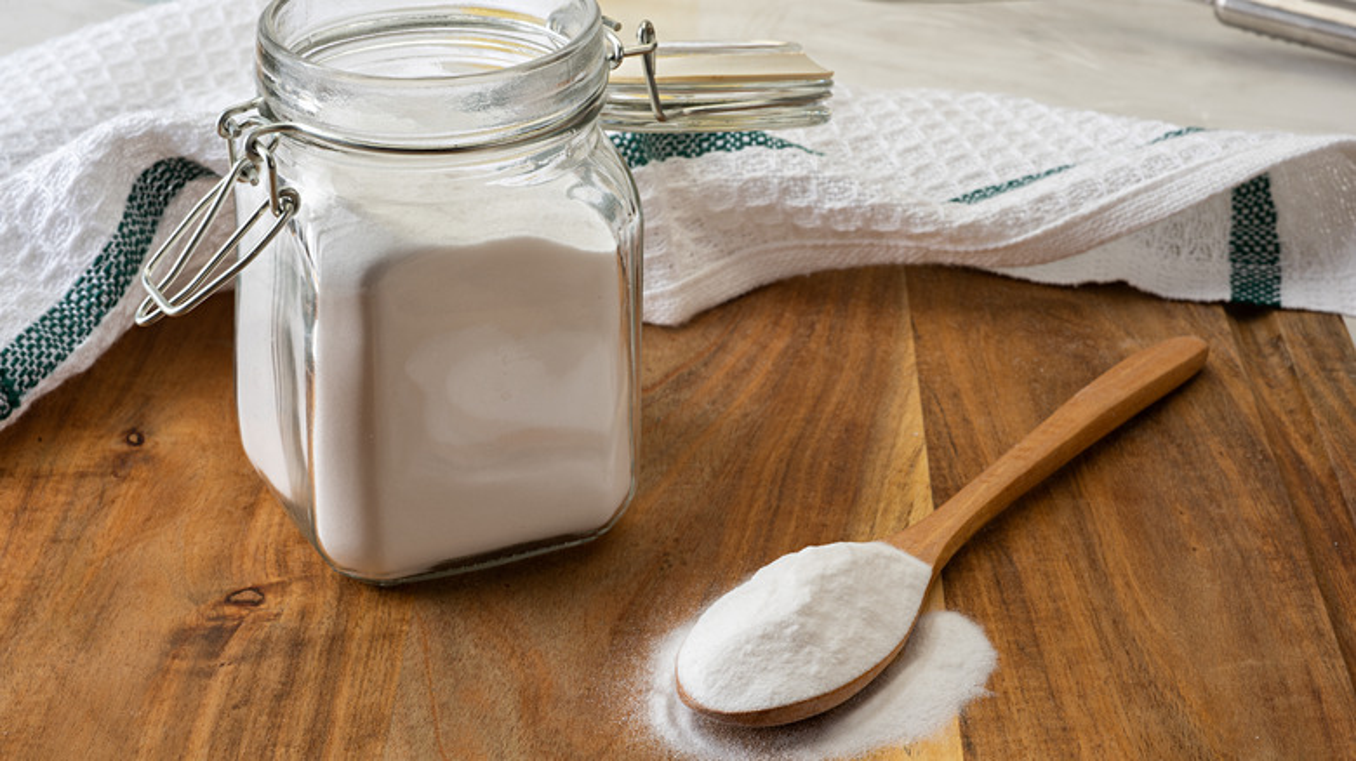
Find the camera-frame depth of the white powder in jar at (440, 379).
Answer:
approx. 50.5 cm
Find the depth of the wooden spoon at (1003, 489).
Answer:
approx. 57.6 cm
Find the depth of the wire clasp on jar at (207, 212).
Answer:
approx. 49.7 cm
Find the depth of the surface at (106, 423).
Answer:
approx. 61.1 cm
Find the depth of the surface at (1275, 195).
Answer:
approx. 71.5 cm
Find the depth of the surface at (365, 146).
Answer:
approx. 48.4 cm
